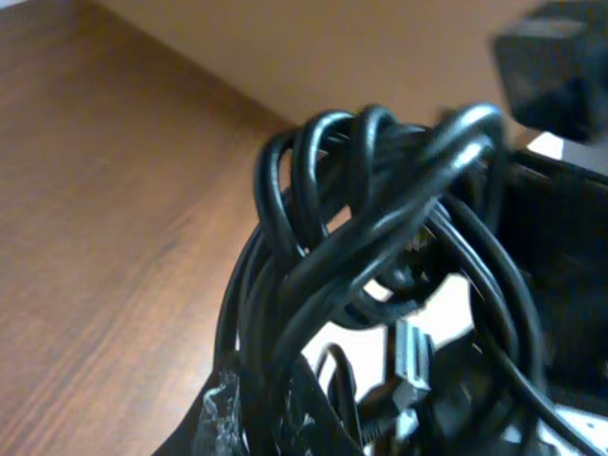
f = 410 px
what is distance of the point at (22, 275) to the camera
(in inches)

14.9 inches

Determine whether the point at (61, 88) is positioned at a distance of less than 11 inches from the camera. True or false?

false

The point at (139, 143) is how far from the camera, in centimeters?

57.8 centimeters

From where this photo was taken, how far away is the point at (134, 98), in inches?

25.1 inches

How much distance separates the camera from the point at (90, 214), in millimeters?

462 millimeters

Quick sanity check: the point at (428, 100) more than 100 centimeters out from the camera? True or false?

false

